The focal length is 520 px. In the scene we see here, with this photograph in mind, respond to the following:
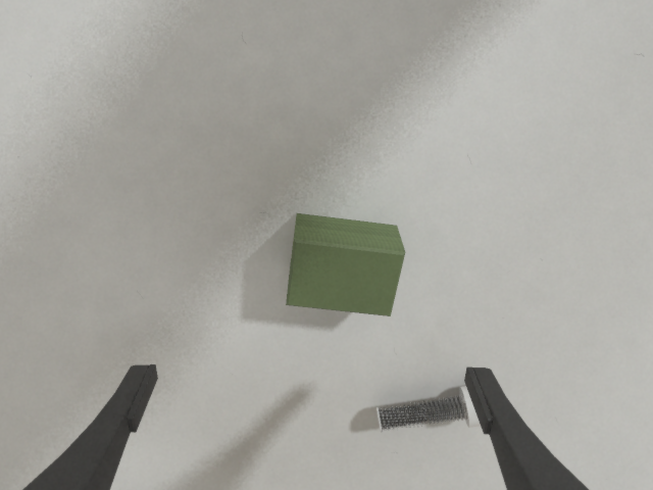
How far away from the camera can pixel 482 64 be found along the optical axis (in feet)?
0.61

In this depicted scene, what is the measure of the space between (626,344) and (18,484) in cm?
31.9

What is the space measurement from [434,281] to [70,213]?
15.4cm

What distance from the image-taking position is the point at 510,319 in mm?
236

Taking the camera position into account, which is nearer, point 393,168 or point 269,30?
point 269,30

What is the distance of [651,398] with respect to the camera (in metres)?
0.26

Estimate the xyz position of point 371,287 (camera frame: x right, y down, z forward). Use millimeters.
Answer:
(17, 16, 198)

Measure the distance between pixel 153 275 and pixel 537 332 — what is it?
0.572 feet

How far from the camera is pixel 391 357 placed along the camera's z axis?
245mm

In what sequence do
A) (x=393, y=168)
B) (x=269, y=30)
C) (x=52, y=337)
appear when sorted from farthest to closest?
(x=52, y=337)
(x=393, y=168)
(x=269, y=30)

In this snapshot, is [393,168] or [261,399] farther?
[261,399]

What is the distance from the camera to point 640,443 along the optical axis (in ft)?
0.90

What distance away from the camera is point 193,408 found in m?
0.26

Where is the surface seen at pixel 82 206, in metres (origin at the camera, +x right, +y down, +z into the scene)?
(-0.098, -0.015, 0.209)

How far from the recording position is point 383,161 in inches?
7.93

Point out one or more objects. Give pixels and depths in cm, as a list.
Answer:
- bolt [431, 411]: 24.5 cm
- block [345, 264]: 19.3 cm

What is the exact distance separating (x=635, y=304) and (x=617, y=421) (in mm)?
72

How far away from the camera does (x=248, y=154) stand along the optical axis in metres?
0.20
